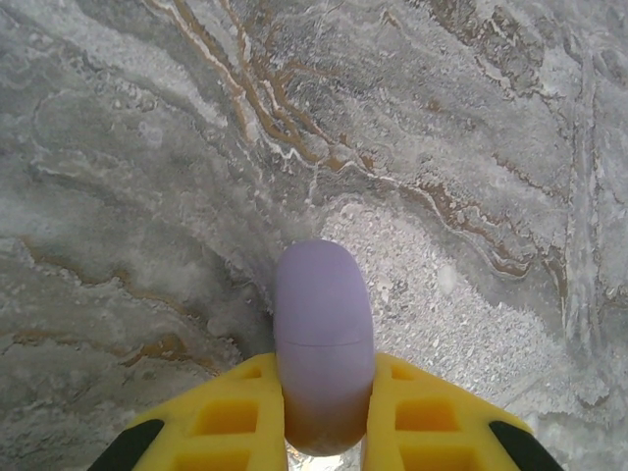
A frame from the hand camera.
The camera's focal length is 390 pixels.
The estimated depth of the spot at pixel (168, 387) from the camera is 4.0 inches.
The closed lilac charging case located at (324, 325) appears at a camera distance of 2.8 inches.
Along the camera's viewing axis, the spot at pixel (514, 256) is 7.5 inches out.
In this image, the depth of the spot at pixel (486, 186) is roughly 7.2 inches.
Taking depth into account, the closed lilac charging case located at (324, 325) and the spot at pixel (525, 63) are 8.3 inches apart.
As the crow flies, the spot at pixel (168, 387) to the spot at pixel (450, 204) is 5.1 inches.
